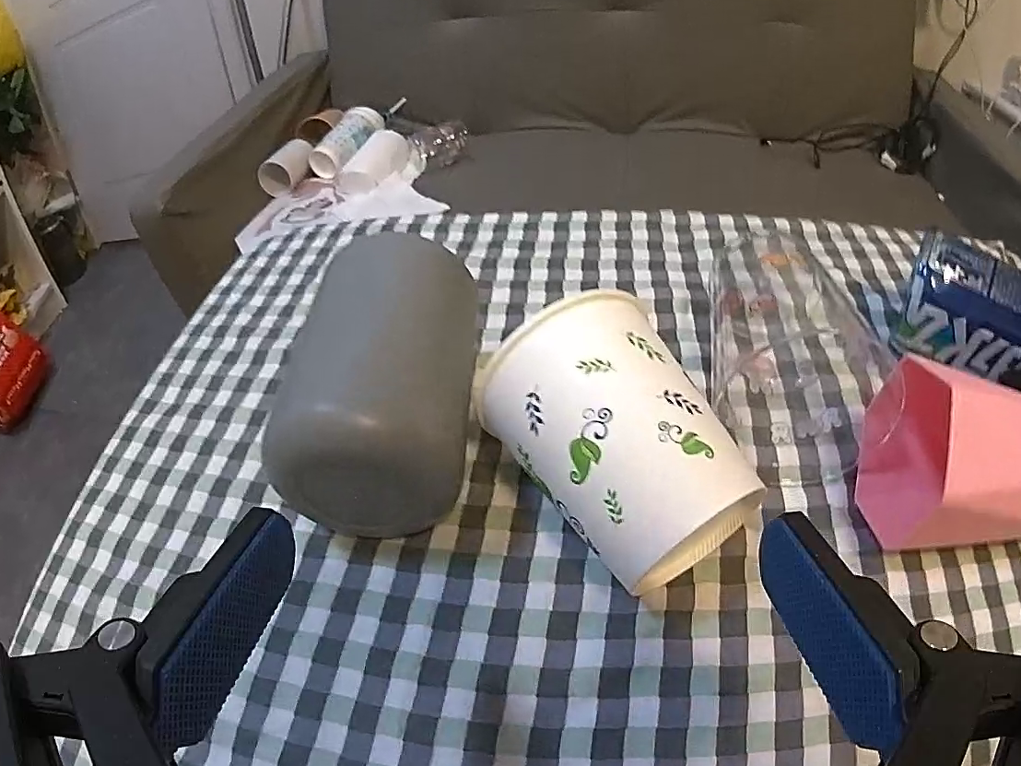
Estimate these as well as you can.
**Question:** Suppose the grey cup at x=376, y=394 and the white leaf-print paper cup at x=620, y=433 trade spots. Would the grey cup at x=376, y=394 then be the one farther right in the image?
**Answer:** yes

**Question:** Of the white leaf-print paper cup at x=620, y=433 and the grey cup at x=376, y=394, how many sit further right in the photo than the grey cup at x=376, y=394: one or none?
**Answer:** one

